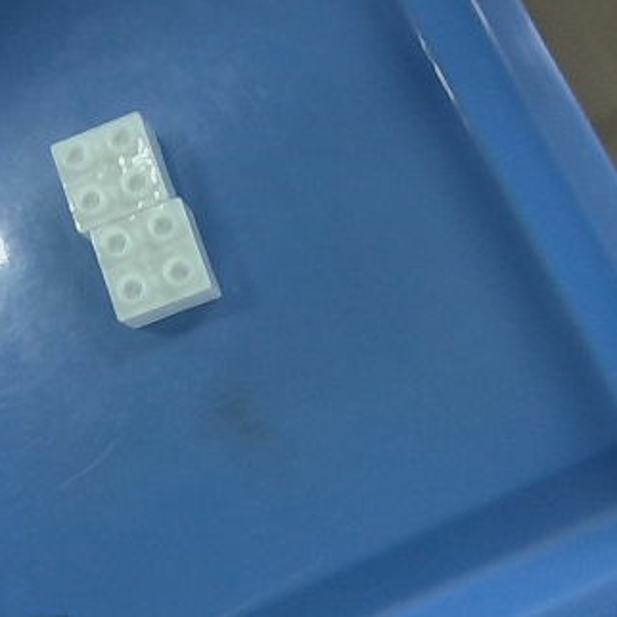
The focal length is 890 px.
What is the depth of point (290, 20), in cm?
31.9
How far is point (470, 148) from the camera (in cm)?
30.5
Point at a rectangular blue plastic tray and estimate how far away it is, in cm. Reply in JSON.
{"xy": [315, 504], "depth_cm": 30.4}
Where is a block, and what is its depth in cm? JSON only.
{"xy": [148, 251], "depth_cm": 30.3}
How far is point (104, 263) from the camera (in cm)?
30.4
